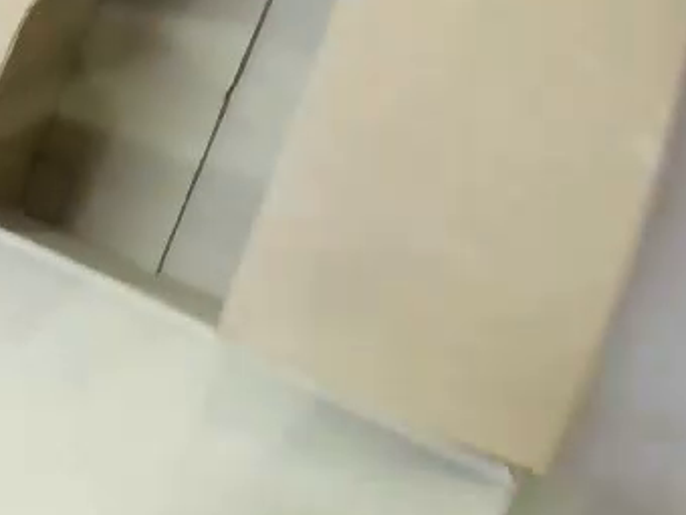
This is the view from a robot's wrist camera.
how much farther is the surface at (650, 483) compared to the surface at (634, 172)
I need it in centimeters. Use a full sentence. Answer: Along the optical axis, the surface at (650, 483) is offset behind the surface at (634, 172) by 8.1 centimeters.
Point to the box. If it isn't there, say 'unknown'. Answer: (473, 164)
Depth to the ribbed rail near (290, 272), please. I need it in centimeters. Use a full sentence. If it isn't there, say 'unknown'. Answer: unknown
